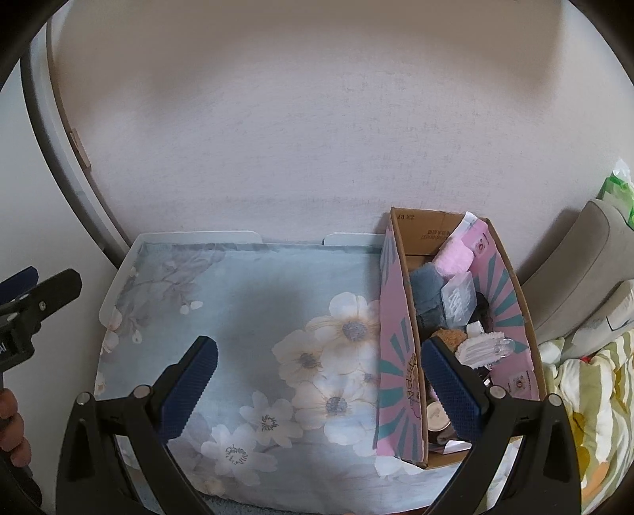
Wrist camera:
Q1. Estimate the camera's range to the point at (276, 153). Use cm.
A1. 28

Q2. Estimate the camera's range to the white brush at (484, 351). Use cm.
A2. 22

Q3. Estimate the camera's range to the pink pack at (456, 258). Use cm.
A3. 32

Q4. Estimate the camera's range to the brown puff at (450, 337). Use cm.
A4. 23

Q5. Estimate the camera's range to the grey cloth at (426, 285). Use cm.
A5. 28

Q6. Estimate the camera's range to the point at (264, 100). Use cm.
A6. 22

